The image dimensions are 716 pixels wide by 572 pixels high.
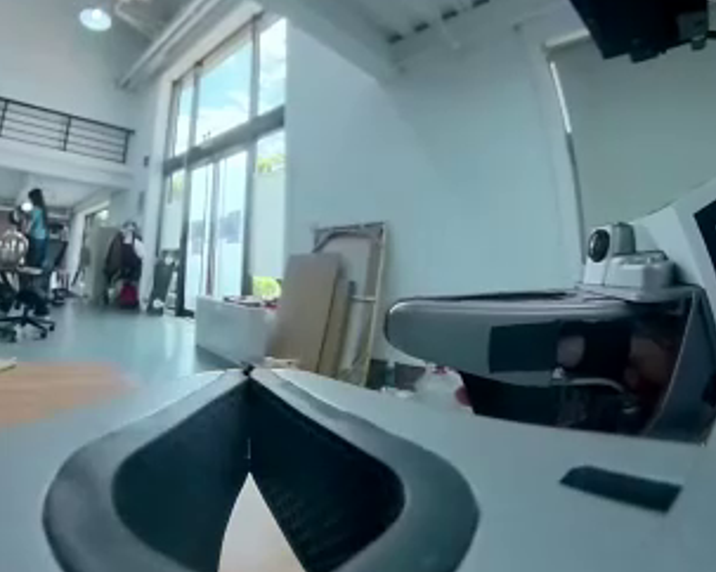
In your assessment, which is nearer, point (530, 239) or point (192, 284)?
point (530, 239)

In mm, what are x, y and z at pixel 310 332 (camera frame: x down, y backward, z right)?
(363, -2855, -355)

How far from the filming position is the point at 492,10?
6.821 feet

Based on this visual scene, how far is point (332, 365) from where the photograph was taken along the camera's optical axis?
2740mm

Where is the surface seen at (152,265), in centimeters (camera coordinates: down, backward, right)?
(-18.5, -474.0, -299.0)

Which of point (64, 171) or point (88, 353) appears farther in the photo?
point (64, 171)

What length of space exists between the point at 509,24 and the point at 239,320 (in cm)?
303.0

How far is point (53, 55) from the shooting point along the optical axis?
11.251 ft

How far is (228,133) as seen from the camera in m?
4.038

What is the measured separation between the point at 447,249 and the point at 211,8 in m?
4.323

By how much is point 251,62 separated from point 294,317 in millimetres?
3269

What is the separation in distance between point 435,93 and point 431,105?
0.095m

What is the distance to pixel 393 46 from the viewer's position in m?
2.514

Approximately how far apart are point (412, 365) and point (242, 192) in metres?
2.780

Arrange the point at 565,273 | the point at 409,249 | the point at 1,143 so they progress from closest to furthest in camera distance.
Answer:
1. the point at 565,273
2. the point at 409,249
3. the point at 1,143

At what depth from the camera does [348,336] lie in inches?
107.97

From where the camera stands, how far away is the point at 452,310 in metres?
0.167

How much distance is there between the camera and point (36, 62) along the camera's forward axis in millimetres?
3268

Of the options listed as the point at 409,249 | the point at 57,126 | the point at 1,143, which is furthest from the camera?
the point at 57,126

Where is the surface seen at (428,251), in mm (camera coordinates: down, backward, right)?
(-229, -2603, 496)

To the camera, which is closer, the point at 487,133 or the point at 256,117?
the point at 487,133

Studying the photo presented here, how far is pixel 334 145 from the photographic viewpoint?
2.980 meters

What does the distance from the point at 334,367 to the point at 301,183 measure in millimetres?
1638
